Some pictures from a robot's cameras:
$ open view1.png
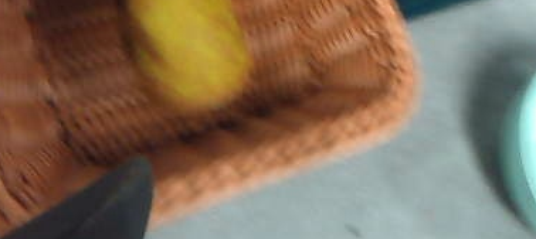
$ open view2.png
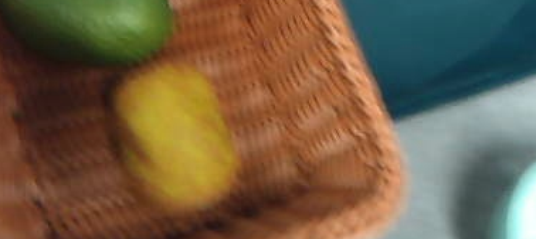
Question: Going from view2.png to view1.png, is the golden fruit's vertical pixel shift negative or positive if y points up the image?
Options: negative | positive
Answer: positive

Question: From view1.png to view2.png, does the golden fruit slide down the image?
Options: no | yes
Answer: yes

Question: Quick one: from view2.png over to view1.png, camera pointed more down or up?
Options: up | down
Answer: down

